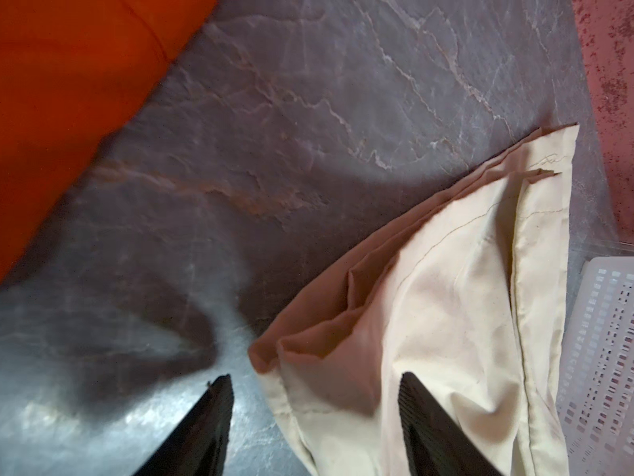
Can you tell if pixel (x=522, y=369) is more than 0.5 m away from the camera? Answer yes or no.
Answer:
no
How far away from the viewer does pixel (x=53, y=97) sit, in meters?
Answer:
0.051 m
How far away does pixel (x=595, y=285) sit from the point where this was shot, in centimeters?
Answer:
38.1 cm
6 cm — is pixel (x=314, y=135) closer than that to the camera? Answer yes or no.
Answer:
no
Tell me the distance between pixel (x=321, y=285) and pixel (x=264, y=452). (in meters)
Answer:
0.079 m
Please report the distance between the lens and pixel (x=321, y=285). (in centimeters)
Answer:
11.8 cm
